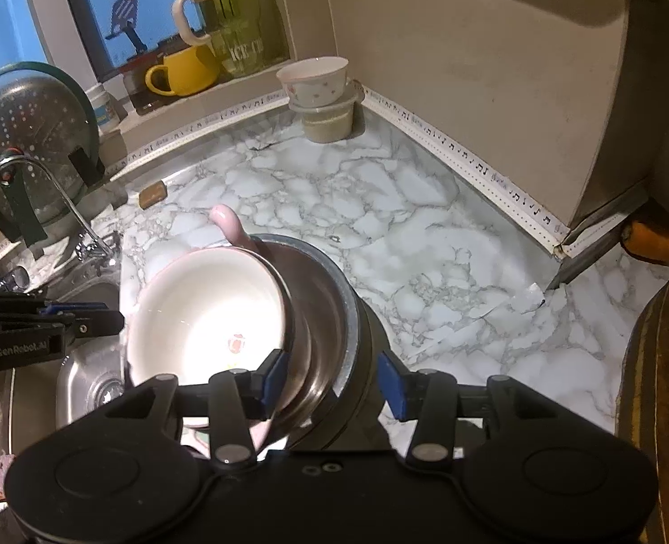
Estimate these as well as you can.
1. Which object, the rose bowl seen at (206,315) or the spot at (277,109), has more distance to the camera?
The spot at (277,109).
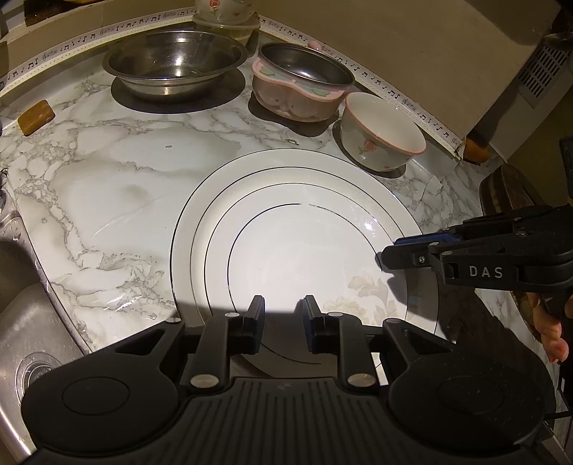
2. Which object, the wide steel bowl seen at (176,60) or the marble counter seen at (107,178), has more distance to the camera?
The wide steel bowl.
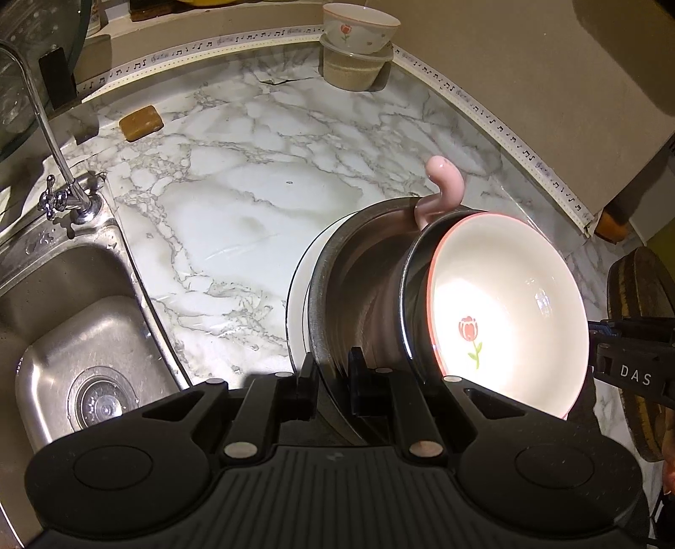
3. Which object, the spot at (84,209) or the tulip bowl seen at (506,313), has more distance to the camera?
The spot at (84,209).
